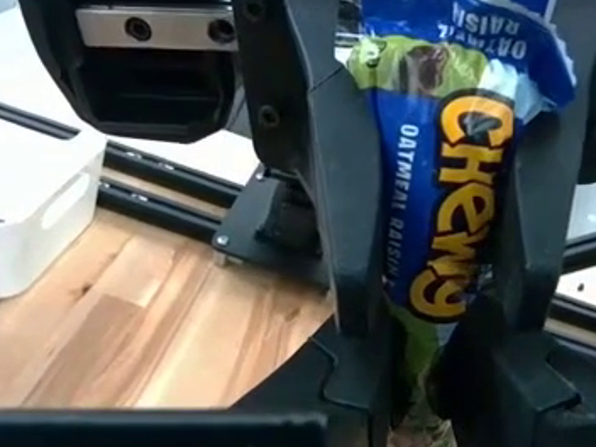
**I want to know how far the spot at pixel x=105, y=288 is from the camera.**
approximately 18.1 inches

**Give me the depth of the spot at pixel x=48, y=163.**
approximately 18.3 inches

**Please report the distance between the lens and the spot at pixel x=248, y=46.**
approximately 4.6 inches

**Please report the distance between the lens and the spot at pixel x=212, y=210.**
approximately 21.2 inches

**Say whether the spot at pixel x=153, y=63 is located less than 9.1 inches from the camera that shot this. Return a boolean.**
true

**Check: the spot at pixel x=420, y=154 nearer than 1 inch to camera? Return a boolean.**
false

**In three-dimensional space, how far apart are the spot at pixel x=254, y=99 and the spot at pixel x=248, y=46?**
approximately 0.5 inches

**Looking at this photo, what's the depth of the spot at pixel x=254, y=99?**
approximately 4.9 inches

